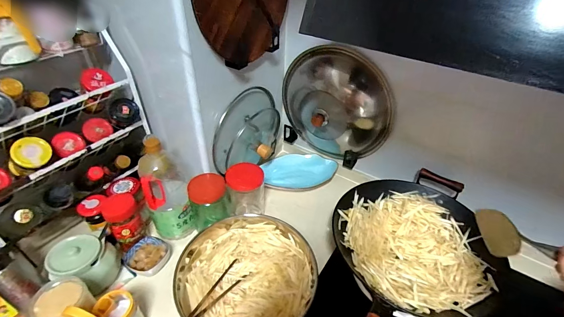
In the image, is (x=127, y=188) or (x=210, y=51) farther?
(x=127, y=188)

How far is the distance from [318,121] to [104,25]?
1.872ft

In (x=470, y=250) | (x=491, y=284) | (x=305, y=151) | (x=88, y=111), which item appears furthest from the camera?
(x=305, y=151)

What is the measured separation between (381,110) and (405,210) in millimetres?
282

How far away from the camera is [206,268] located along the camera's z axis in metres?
0.689

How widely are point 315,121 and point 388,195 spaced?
0.281m

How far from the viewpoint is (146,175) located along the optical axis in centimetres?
66.4

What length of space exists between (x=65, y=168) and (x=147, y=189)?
0.851 ft

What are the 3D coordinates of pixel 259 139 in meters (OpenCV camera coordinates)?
(-0.067, -0.056, 0.869)

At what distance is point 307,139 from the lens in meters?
1.004

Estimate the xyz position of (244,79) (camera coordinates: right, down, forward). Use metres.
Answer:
(-0.100, -0.212, 0.785)

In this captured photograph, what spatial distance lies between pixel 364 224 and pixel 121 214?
0.575 meters

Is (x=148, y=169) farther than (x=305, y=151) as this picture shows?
No

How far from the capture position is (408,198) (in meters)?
0.765

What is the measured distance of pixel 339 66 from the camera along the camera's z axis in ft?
2.786

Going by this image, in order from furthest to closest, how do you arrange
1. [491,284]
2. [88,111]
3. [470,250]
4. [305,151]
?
[305,151] > [88,111] > [470,250] > [491,284]

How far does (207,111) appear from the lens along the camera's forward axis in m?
0.713

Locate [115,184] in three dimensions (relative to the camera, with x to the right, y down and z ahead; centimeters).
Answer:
(-43.1, 6.8, 76.3)

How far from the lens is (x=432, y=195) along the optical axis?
0.753m

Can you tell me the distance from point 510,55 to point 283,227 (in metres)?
1.047

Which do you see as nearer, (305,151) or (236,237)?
(236,237)

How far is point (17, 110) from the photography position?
559mm

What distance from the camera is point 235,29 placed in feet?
2.128
